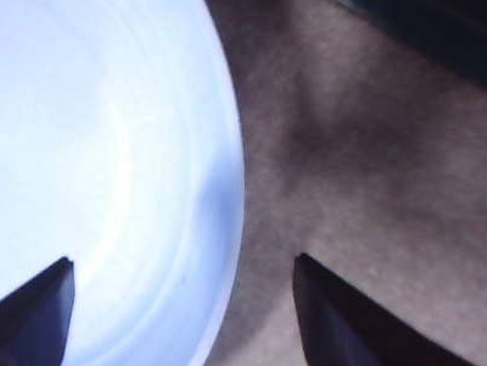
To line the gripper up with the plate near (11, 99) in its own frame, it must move 22mm up.
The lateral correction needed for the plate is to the left.
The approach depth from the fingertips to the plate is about 62mm.
